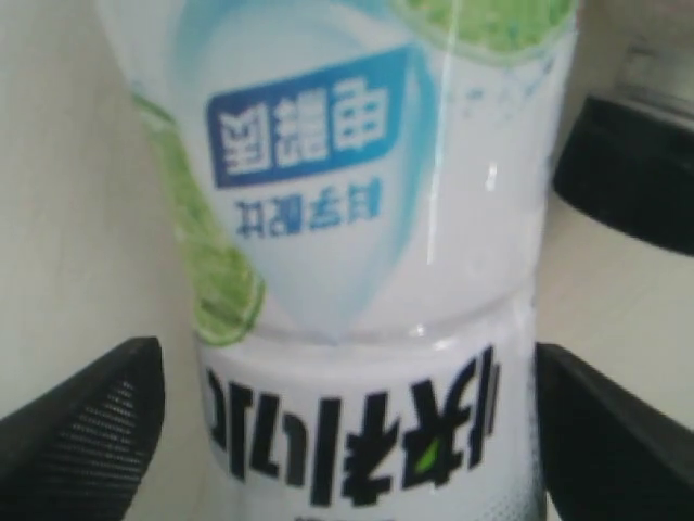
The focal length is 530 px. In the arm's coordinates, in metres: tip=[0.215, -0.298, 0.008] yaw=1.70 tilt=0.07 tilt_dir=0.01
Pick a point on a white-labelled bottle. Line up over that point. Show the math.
White-labelled bottle: pixel (358, 271)
Where the gripper would land: (352, 322)
Gap right in the image ≈ 0.000 m
Gap up in the image ≈ 0.049 m
Image right, in the arm's axes = (cos(yaw), sin(yaw)) = (cos(1.70), sin(1.70)) = (-0.129, 0.992)
Image up, in the arm's axes = (-sin(yaw), cos(yaw)) = (-0.992, -0.129)
Move = gap right × image right + gap up × image up = 0.000 × (-0.129, 0.992) + 0.049 × (-0.992, -0.129) = (-0.049, -0.006) m
Goal = tip + move = (0.215, -0.298) + (-0.049, -0.006) = (0.166, -0.304) m
Distance to move = √((-0.049)² + (-0.006)²) = 0.049 m
Already lined up (within 0.02 m)? 0.049 ≥ 0.02, so no
